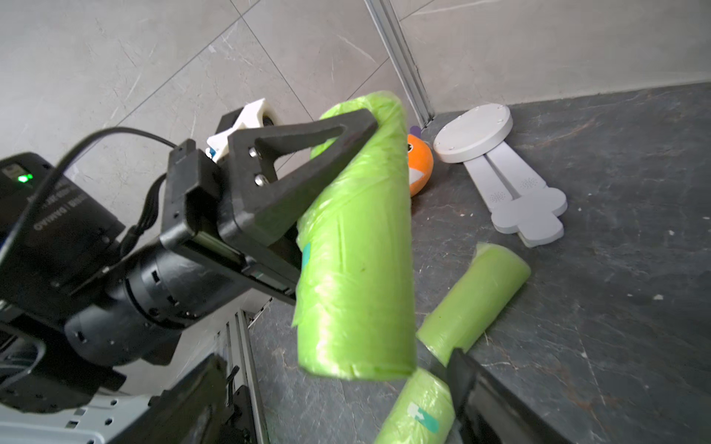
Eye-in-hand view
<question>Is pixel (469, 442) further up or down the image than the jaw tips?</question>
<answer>In the image, pixel (469, 442) appears further down.</answer>
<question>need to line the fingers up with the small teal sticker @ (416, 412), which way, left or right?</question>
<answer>Hmm, right.</answer>
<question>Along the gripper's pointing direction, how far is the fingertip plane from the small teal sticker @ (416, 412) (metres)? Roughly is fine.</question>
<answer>0.07 m along the approach axis.</answer>
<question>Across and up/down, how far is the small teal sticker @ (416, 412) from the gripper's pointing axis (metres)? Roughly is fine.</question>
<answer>In the end effector's frame, pointing the fingers straight at the small teal sticker @ (416, 412) calls for a shift of 0.07 m to the right and 0.17 m down.</answer>
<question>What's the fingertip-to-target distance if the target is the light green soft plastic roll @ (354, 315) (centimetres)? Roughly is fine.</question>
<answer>Around 2 cm to the light green soft plastic roll @ (354, 315).</answer>
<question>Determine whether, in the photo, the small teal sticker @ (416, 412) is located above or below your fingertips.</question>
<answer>In the photo, the small teal sticker @ (416, 412) is below the fingertips.</answer>
